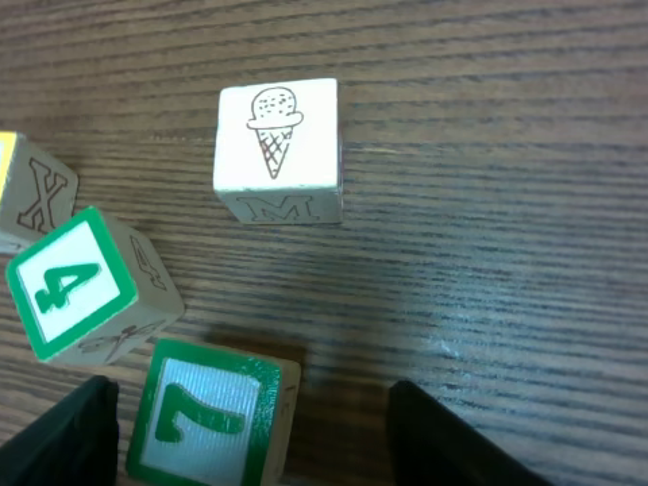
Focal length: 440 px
[request] Which side of the image should the green-bordered cube @ (x=89, y=282) move toward to become horizontally centred?
[reply] right
[request] would the gripper's fingertips end up beyond the green-bordered cube @ (x=89, y=282) after going 1 cm forward? Answer yes or no.
[reply] no
